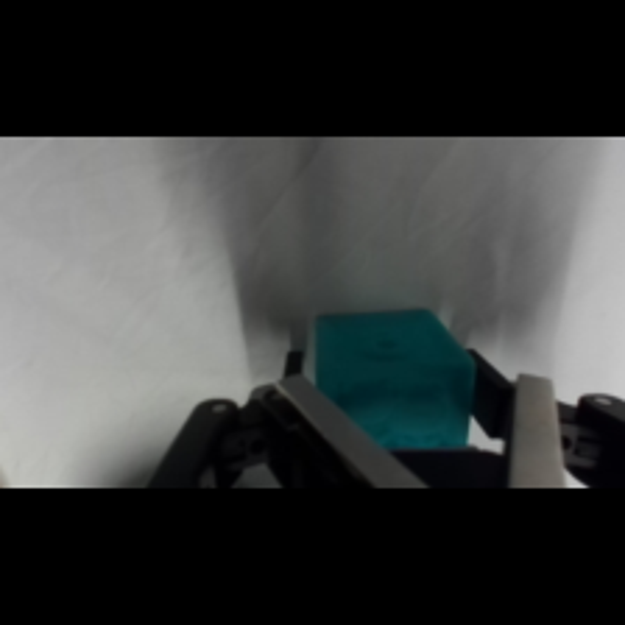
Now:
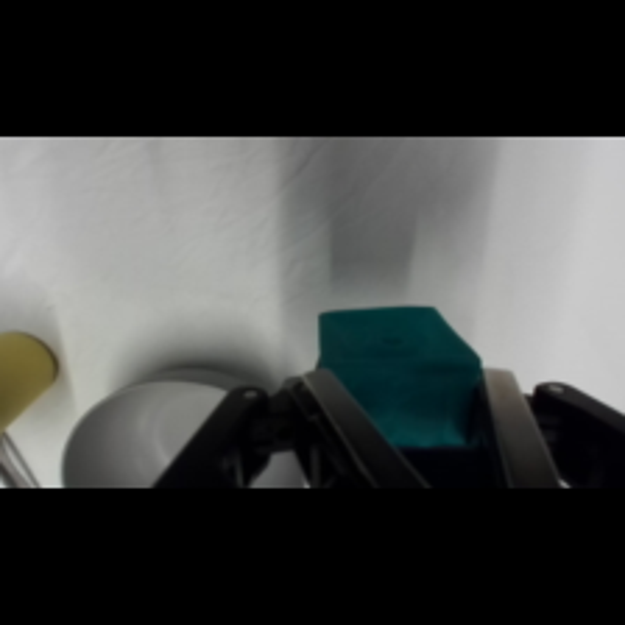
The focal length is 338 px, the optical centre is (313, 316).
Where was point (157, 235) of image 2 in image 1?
[89, 297]
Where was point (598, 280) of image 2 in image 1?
out of view
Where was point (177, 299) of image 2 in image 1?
[138, 386]
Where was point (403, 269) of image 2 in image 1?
[491, 308]
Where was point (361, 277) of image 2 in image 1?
hidden
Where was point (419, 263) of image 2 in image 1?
[519, 297]
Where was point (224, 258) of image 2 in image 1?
[198, 320]
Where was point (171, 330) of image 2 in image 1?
[139, 427]
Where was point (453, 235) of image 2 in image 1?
[580, 245]
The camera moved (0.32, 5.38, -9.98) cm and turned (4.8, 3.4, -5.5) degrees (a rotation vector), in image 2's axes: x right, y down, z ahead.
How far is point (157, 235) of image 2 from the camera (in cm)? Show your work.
Match in image 1: (89, 297)
Lens distortion: small
Without the rotation = (89, 297) rotated by (-4.8, -3.4, 5.5) degrees = (62, 302)
Disparity in x = 62 - 157 = -95 px
Pixels from centre = 62 - 313 = -251 px
Depth = (focal length * move right - pixels from centre * move ahead) / disparity = (338 * 0.32 - (-251) * (-9.98)) / (-95) = (108.16 - 2504.98) / (-95) = -2396.82 / (-95) = 25.2 cm
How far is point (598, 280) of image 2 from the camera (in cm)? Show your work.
Match in image 1: out of view, so can't triangulate
Depth: about 26.5 cm
